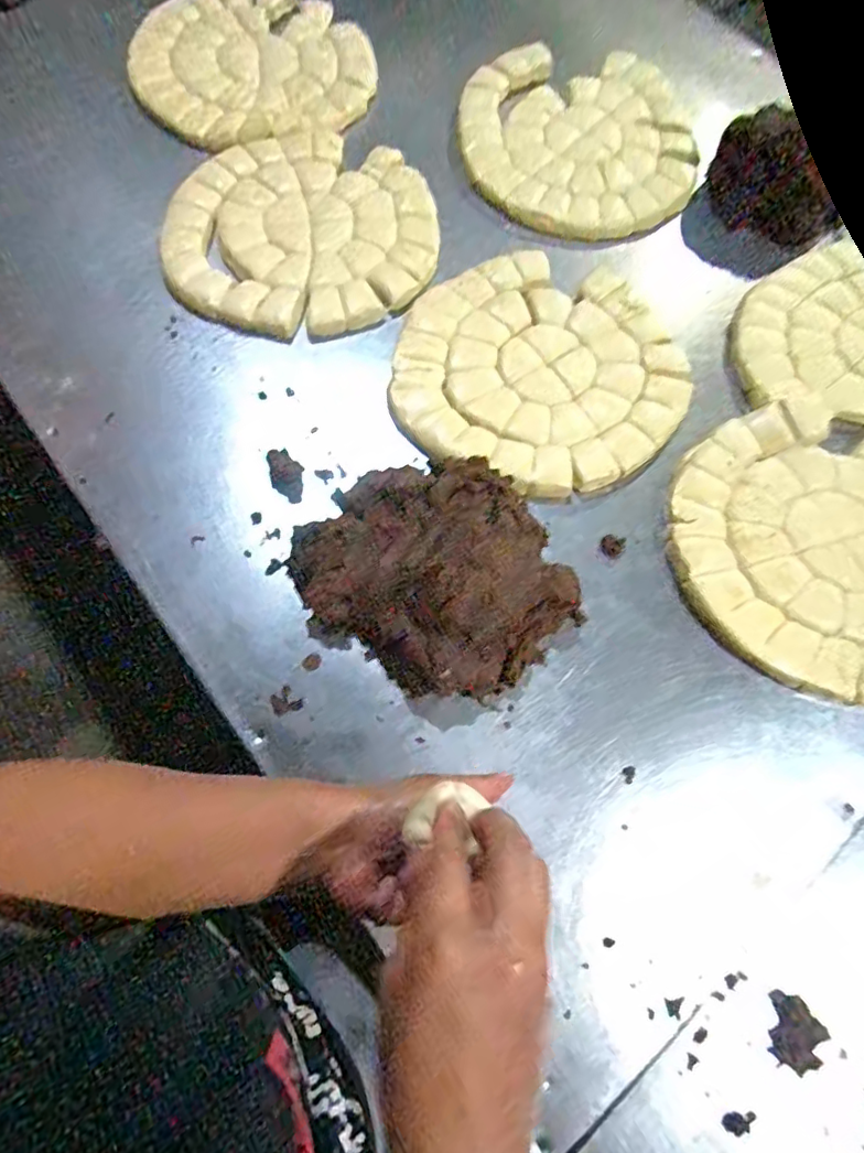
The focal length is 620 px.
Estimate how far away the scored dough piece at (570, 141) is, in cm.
87.5
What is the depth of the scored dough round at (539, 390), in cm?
72.1
